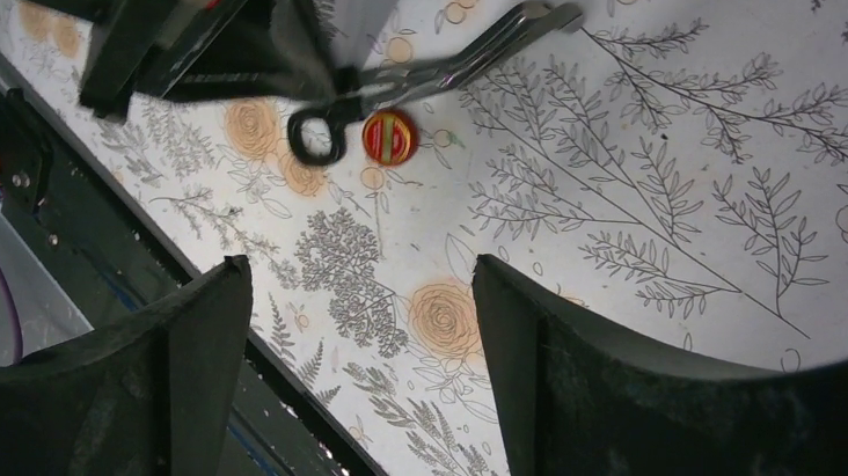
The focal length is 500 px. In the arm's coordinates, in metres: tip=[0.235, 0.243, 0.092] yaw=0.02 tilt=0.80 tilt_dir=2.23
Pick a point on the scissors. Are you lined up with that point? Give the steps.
Scissors: pixel (395, 85)
Spot straight below the gripper: (468, 200)
Error right in the image: about -0.036 m
Error up in the image: about 0.049 m
Image right, in the arm's axes = (cos(yaw), sin(yaw)) = (cos(0.02), sin(0.02)) = (1.000, 0.020)
Image up, in the arm's axes = (-sin(yaw), cos(yaw)) = (-0.020, 1.000)
Move = error right * image right + error up * image up = -0.036 * (1.000, 0.020) + 0.049 * (-0.020, 1.000) = (-0.037, 0.048) m
New position = tip + move = (0.235, 0.243) + (-0.037, 0.048) = (0.198, 0.291) m
Length of the move = sqrt((-0.037)^2 + 0.048^2) = 0.061 m
Lined up (within 0.02 m)? 0.061 >= 0.02, so no
